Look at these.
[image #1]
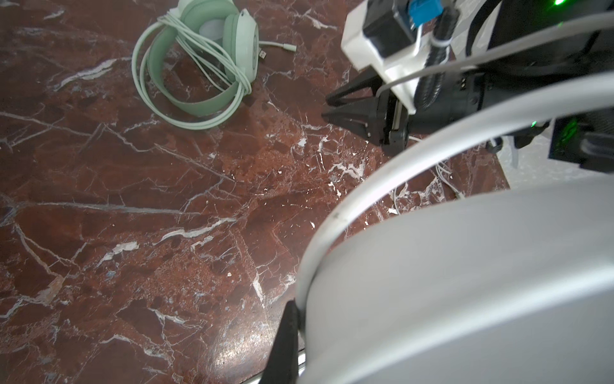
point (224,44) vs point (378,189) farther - point (224,44)
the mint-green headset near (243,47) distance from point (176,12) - 5 inches
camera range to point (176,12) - 14 inches
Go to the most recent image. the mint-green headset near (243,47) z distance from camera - 14 inches
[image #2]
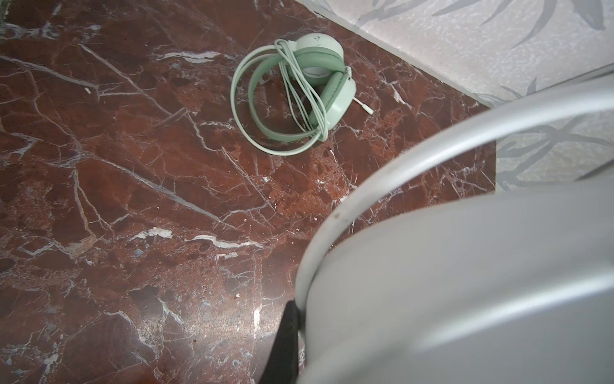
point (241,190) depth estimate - 15 inches
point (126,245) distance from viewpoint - 12 inches
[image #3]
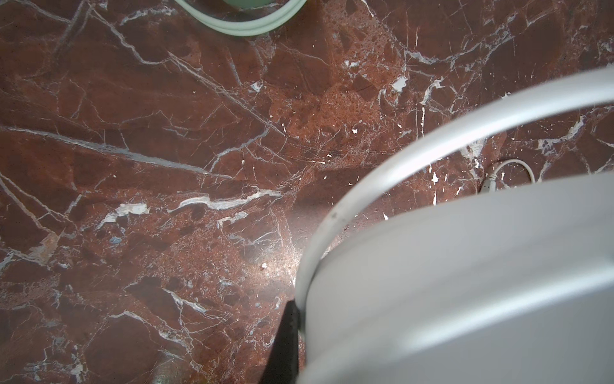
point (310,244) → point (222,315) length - 10 inches
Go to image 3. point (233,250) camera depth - 10 inches
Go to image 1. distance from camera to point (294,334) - 3 inches
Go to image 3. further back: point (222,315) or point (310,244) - point (222,315)
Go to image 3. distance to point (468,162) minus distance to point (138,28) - 3 inches
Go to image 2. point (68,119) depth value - 12 inches
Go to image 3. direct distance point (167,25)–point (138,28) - 1 inch
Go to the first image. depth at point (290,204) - 16 inches
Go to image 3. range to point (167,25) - 9 inches
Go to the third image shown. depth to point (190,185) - 9 inches
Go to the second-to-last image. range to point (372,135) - 20 inches
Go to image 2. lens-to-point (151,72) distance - 13 inches
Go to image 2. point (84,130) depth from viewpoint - 12 inches
